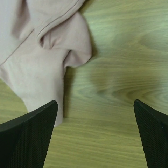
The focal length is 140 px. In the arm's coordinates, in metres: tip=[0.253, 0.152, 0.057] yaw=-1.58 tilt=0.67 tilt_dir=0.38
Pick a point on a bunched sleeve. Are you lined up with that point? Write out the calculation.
Bunched sleeve: at (47, 70)
Where the gripper would land if lowered straight down: (105, 90)
Gap right in the picture ≈ -0.089 m
Gap up in the picture ≈ 0.026 m
Picture right, in the arm's axes = (cos(yaw), sin(yaw)) = (cos(-1.58), sin(-1.58)) = (-0.009, -1.000)
Picture up, in the arm's axes = (-sin(yaw), cos(yaw)) = (1.000, -0.009)
Move = gap right × picture right + gap up × picture up = -0.089 × (-0.009, -1.000) + 0.026 × (1.000, -0.009) = (0.027, 0.089) m
New position = tip + move = (0.253, 0.152) + (0.027, 0.089) = (0.280, 0.241) m
Length of the move = √(0.027² + 0.089²) = 0.093 m
Lined up (within 0.02 m)? 0.093 ≥ 0.02, so no
